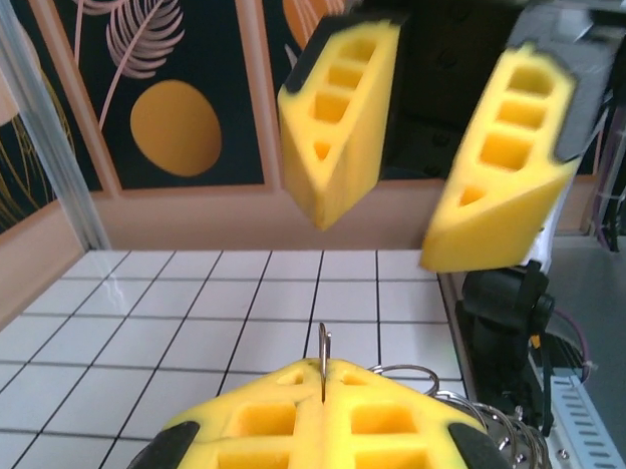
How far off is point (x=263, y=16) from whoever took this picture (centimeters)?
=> Point (x=263, y=16) sits about 63.0 centimeters away.
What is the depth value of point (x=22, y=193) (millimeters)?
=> 725 millimeters from the camera.
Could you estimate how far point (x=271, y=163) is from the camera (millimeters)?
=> Close to 757 millimeters.
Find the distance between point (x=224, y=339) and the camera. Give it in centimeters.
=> 57.4 centimeters, roughly.
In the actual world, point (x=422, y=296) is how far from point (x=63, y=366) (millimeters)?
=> Just about 535 millimeters.
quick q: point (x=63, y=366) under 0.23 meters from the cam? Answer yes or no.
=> No
